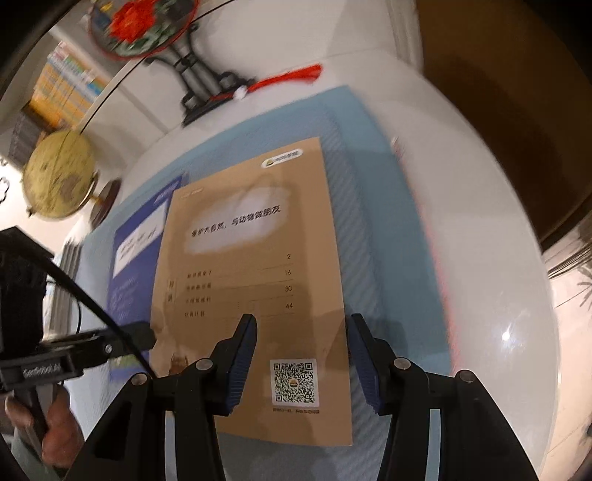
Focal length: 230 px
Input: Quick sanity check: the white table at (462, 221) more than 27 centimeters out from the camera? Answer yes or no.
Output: no
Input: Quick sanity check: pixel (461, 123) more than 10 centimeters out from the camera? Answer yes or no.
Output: yes
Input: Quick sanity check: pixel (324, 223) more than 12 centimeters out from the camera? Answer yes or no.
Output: yes
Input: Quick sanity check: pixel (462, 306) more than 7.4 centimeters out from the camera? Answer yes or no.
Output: yes
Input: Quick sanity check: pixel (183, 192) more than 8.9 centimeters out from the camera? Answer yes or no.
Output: yes
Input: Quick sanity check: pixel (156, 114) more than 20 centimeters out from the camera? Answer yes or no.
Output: yes
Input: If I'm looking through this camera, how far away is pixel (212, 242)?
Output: 17.4 centimeters
